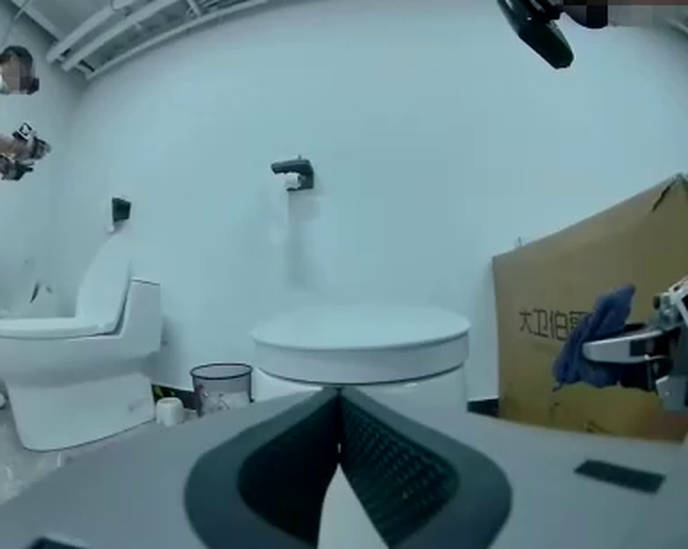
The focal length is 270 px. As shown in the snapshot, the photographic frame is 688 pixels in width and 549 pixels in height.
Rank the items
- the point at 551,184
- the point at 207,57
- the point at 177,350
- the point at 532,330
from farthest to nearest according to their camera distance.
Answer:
the point at 207,57
the point at 177,350
the point at 551,184
the point at 532,330

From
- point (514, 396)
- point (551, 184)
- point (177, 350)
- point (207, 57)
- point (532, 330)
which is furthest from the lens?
point (207, 57)

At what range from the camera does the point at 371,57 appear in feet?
3.749

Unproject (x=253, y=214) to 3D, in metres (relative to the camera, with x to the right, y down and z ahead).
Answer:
(-0.403, -0.266, 1.145)

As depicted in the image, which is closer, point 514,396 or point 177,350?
point 514,396

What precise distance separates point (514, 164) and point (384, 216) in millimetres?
632

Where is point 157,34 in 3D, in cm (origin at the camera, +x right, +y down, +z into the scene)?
(-153.4, -196.8, 144.1)

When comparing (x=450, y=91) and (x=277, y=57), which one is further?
(x=277, y=57)

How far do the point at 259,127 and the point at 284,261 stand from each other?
27.49 inches

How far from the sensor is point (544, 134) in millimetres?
1005

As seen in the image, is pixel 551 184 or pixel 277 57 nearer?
pixel 551 184

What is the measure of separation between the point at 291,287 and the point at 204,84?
1.347 m

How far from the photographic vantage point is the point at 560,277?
21.68 inches

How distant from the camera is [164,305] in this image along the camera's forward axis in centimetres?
117.3

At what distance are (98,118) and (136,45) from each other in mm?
801

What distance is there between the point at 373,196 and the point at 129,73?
2.183 metres

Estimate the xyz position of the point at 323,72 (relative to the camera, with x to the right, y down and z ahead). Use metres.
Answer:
(-0.098, -1.042, 1.168)

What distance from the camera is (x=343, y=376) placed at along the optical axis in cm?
25.9

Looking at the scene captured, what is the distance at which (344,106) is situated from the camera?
3.726ft

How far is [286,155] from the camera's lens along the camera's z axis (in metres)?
1.149

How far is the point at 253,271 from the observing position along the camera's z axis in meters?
1.123

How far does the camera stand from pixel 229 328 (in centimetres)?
112.0

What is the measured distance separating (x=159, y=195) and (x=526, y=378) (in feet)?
5.915
